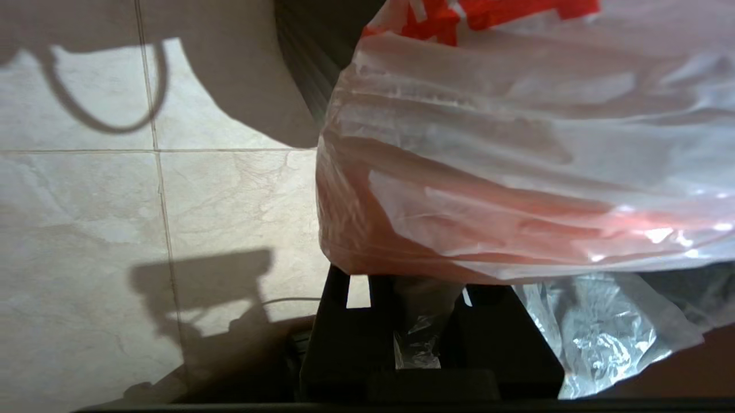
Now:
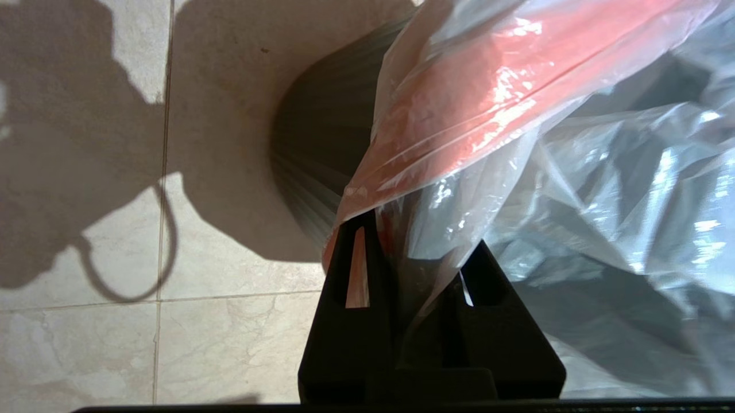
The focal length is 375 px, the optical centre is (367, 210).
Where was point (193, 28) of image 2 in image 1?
out of view
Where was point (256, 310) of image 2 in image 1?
[267, 166]
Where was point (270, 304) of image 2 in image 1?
[282, 161]
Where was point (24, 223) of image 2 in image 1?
out of view
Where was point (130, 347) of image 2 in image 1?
[134, 197]
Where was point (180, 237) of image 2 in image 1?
[170, 76]
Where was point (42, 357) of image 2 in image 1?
[43, 202]
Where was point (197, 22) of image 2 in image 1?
out of view
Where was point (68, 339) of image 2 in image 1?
[64, 185]
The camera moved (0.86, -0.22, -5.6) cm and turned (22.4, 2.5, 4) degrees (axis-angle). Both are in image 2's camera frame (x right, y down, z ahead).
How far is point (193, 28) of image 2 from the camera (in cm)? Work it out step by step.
In image 1: out of view, so can't triangulate
Depth by eye: about 31.3 cm
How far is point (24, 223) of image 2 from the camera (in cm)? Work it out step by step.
In image 1: out of view, so can't triangulate
Depth by eye: about 30.1 cm
